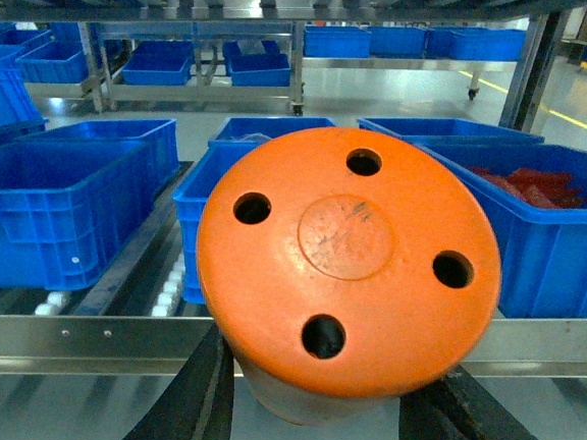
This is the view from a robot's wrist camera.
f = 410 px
**Question:** the orange cap how wide
**Answer:** 5.0 cm

**Question:** How far does the camera sit from the orange cap?
**Answer:** 6.6 cm

